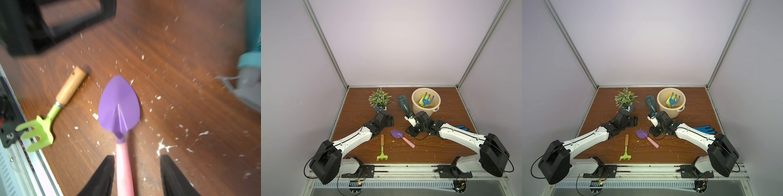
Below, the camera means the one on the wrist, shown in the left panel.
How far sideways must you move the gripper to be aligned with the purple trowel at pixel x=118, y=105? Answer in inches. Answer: I'd say 1.2 in left.
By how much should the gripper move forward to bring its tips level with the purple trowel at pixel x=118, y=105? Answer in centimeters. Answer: Something like 12.1 cm.
